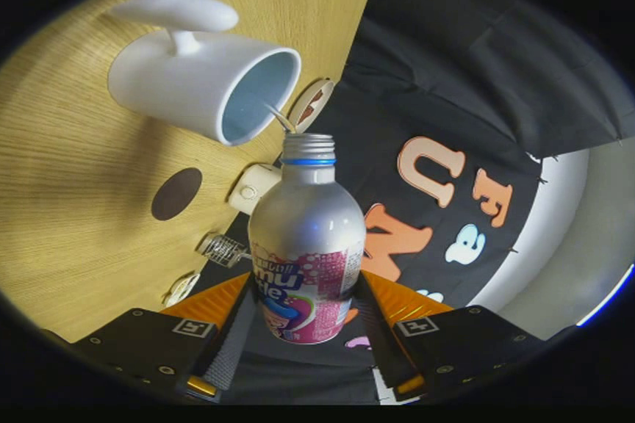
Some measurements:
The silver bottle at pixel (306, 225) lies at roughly 11 centimeters from the camera.
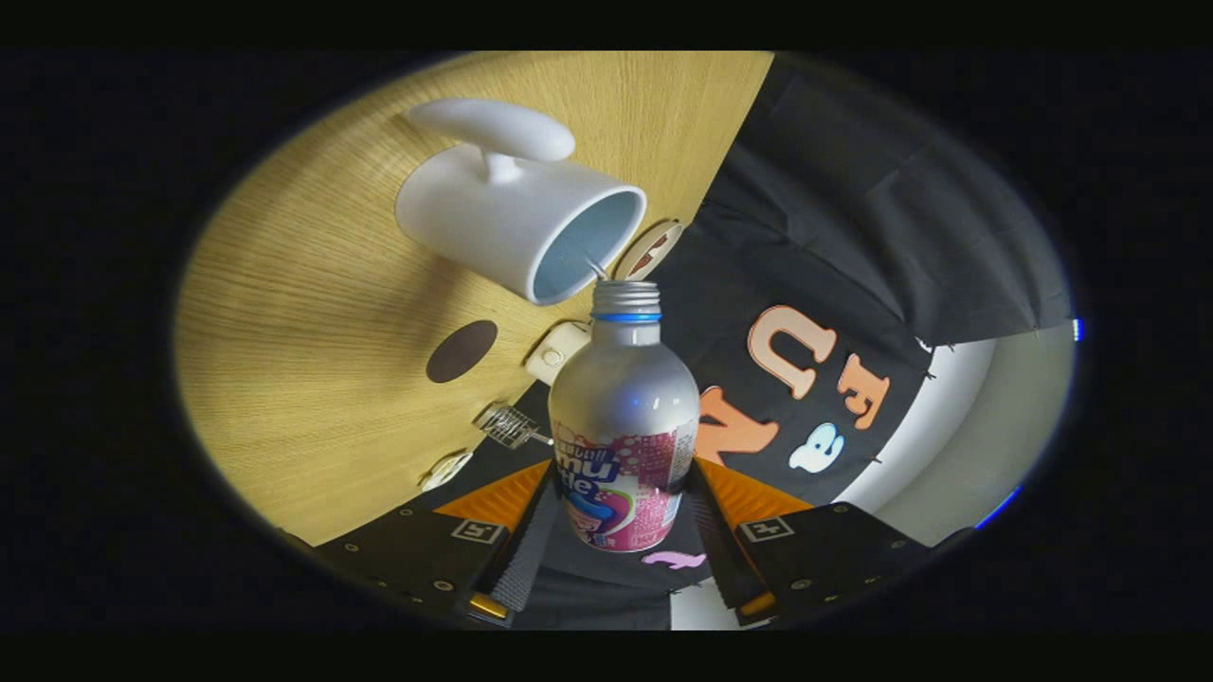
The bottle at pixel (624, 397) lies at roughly 11 centimeters from the camera.
